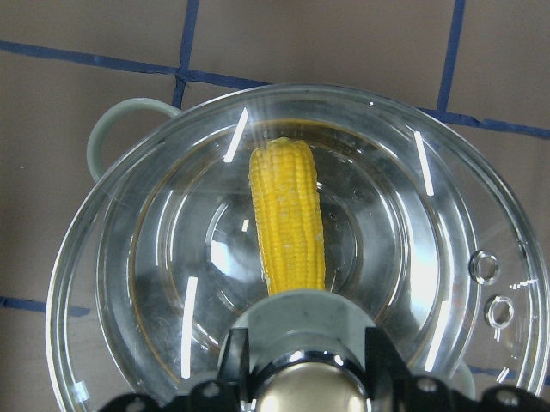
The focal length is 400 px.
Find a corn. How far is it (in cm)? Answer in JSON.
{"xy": [284, 175], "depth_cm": 27.6}
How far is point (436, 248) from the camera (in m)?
0.246
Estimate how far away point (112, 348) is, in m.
0.222
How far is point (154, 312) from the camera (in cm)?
25.3
